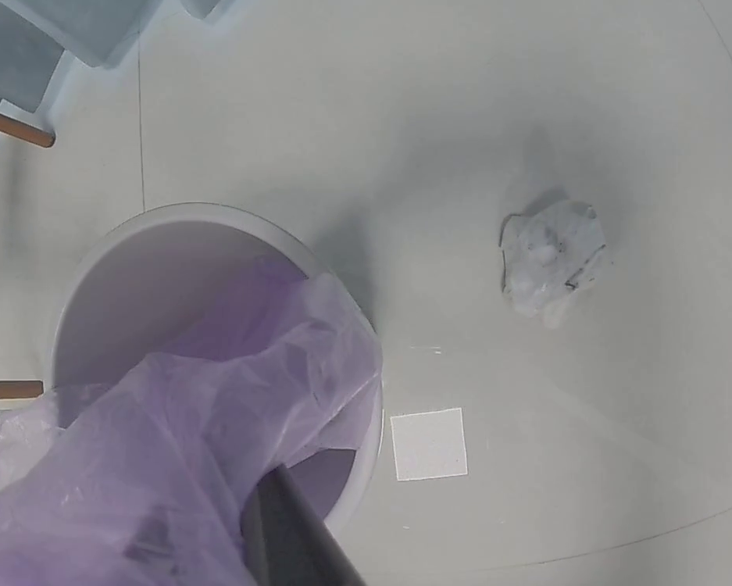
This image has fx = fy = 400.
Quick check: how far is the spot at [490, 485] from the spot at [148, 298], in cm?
38.2 cm
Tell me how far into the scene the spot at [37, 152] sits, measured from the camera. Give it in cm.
52.5 cm
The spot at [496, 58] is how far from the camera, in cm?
43.3 cm
